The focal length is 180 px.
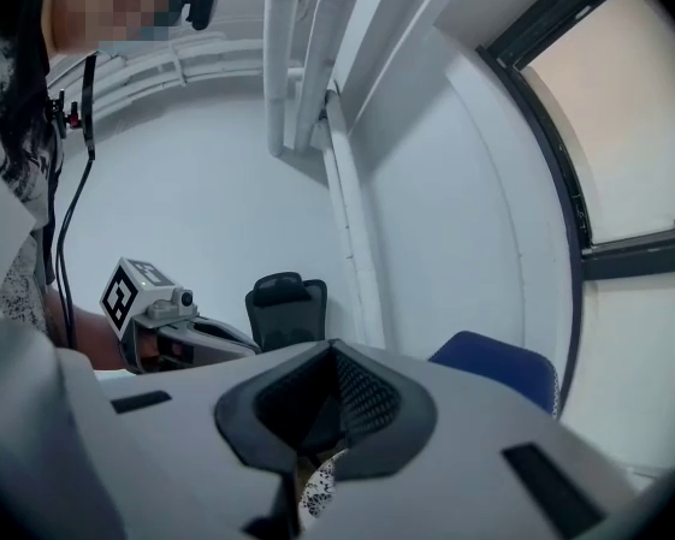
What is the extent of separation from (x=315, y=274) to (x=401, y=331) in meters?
0.687

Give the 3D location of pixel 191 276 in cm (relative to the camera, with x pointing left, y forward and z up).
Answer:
(101.2, 105.6, -5.8)

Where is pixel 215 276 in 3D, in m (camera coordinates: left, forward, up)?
(0.837, 1.108, -0.053)

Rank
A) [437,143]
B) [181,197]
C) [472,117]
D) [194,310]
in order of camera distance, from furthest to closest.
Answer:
[181,197], [437,143], [472,117], [194,310]

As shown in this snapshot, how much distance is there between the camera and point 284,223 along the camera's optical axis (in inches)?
49.34

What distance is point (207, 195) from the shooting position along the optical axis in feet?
3.571

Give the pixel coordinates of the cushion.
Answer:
[320,487]

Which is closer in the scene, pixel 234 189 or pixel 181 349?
pixel 181 349

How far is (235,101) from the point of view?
112.3cm

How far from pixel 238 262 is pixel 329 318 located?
0.759m

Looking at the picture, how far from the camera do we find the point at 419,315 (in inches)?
32.78

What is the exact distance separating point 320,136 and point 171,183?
1200mm

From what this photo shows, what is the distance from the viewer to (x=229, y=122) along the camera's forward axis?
111.8cm

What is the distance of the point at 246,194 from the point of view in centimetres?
117.3

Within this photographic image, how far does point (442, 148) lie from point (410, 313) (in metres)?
0.753

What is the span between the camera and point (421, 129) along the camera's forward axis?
562mm

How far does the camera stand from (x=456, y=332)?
624 mm

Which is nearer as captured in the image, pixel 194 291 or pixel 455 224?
pixel 455 224
